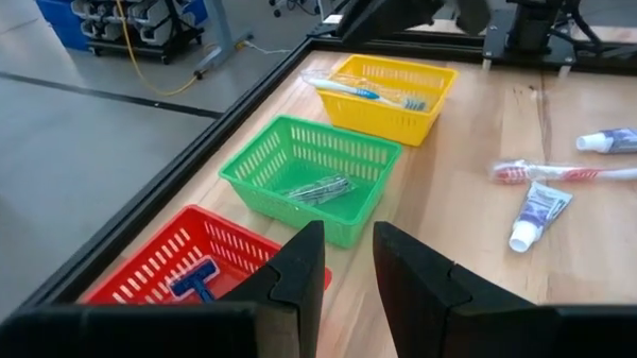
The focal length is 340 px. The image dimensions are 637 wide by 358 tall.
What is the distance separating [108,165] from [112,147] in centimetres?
18.1

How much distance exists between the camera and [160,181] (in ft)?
1.308

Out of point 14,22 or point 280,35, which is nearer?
point 280,35

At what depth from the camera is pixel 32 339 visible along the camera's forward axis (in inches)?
1.38

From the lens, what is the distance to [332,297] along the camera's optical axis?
0.291 meters

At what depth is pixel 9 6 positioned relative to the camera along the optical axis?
3.910 metres

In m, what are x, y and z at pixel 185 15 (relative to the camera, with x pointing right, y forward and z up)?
(-1.178, 3.022, 1.446)

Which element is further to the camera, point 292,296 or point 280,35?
point 280,35

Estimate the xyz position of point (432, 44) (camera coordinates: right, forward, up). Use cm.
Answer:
(20.0, 60.0, 23.7)

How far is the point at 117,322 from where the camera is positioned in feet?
0.114

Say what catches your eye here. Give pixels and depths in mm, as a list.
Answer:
- yellow basket (396, 91): 476 mm
- dark blue razor (193, 282): 298 mm
- silvery packet (319, 188): 366 mm
- green basket (306, 160): 413 mm
- red basket (178, 267): 305 mm

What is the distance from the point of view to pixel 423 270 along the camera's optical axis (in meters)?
0.071

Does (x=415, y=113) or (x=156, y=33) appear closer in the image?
(x=415, y=113)

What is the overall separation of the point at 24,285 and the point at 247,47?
7.434 ft

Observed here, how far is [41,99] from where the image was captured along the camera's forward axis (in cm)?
257.3

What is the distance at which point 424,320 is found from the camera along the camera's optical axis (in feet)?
0.220

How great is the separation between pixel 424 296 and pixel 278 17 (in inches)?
145.99

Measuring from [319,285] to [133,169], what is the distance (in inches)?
79.95
